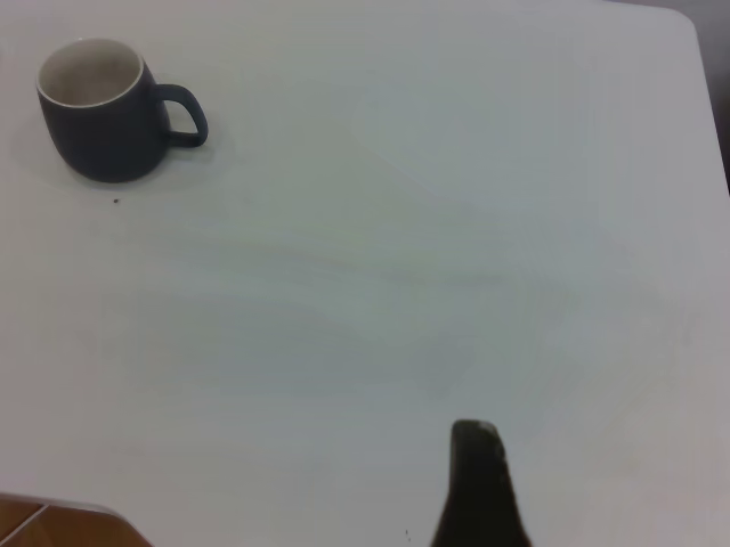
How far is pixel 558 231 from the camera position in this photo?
1.866ft

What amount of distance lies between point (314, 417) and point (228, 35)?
1.318ft

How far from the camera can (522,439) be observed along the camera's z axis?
47.7cm

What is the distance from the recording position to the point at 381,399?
1.610 feet

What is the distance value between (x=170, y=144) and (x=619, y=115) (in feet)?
1.319

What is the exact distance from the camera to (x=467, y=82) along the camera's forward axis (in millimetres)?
656

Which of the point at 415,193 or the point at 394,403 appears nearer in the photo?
the point at 394,403

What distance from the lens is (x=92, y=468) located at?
0.462 metres

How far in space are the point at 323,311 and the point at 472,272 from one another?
122mm

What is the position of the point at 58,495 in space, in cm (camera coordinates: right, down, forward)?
(-19.4, 14.0, 45.3)

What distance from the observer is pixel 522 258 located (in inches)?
21.85

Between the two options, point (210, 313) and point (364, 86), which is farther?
point (364, 86)

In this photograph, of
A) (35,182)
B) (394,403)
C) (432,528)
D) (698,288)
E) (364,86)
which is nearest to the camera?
(432,528)

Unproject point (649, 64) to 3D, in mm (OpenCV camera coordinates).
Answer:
(279, -207, 672)

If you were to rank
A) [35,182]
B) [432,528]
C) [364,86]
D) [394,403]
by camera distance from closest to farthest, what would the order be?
1. [432,528]
2. [394,403]
3. [35,182]
4. [364,86]

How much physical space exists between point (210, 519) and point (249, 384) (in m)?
0.094

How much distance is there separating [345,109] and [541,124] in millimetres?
178

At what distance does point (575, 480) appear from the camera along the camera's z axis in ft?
1.520

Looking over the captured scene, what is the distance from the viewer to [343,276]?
54.3cm

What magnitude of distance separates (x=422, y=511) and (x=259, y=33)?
1.567 ft

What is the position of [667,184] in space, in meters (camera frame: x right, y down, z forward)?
(0.263, -0.081, 0.596)

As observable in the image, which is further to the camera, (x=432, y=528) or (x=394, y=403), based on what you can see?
(x=394, y=403)

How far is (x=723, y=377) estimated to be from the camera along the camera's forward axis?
50.4cm
